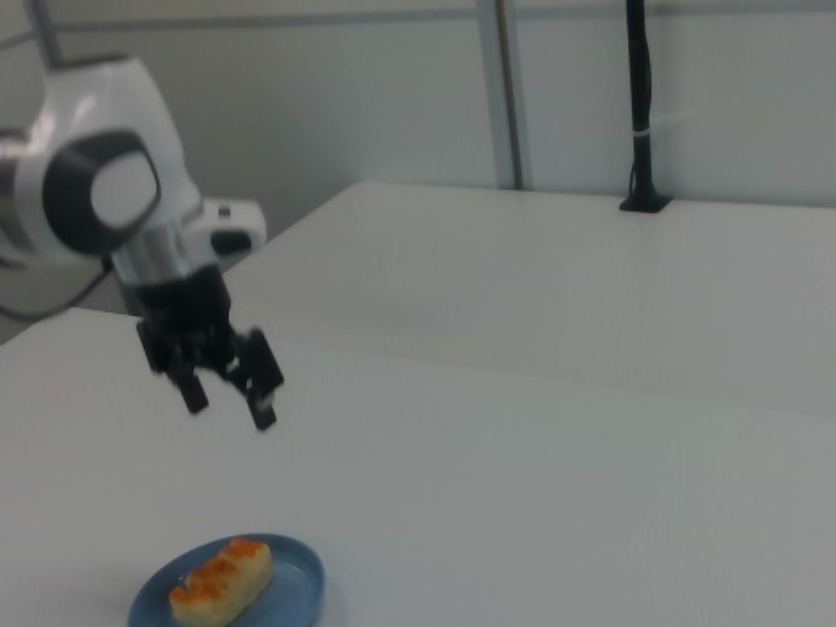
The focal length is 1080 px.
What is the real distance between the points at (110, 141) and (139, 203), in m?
0.048
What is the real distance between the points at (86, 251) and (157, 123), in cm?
12.8
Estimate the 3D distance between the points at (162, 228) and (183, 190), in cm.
3.7
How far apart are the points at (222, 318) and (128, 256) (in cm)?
9.8
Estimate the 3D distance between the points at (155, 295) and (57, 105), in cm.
17.7
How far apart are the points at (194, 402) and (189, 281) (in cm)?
16.3
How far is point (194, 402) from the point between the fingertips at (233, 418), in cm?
4.6
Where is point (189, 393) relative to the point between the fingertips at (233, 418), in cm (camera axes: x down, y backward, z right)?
-2.4, -0.5, -4.4
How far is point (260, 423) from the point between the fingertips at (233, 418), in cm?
5.1
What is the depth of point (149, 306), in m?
0.926
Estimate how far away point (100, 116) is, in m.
0.805
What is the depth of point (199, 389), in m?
1.048
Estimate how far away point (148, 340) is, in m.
1.009
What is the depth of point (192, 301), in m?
0.923
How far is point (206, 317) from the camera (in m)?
0.936
